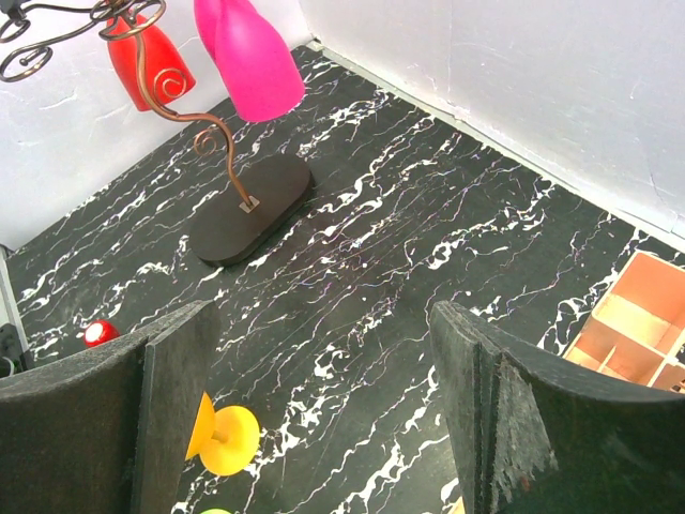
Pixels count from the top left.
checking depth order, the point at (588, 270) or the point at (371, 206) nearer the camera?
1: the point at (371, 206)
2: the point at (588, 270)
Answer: 2
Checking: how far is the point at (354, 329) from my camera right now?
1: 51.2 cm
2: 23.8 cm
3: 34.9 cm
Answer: 1
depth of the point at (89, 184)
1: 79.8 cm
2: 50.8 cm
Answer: 1
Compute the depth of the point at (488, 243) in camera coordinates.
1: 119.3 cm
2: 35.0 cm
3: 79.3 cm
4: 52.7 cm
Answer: 4
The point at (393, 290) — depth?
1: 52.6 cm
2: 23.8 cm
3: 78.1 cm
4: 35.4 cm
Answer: 1
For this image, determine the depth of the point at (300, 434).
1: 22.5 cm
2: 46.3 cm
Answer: 2
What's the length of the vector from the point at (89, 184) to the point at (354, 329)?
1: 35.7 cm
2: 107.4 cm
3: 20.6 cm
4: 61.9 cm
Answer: 4
